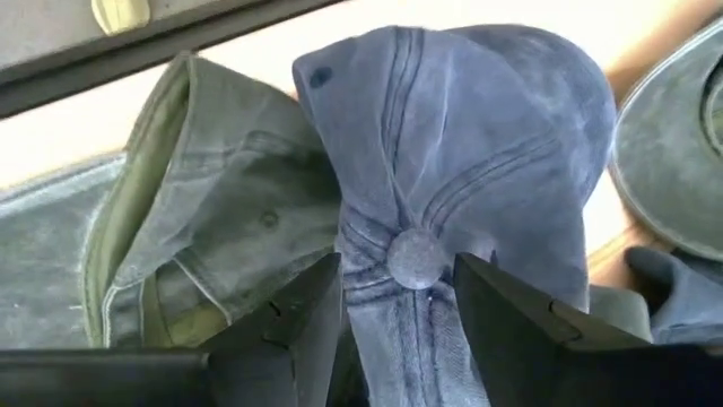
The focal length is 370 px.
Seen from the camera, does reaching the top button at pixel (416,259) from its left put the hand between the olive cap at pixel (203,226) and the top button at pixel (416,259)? yes
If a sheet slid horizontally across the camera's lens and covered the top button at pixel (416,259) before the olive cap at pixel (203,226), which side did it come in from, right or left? right
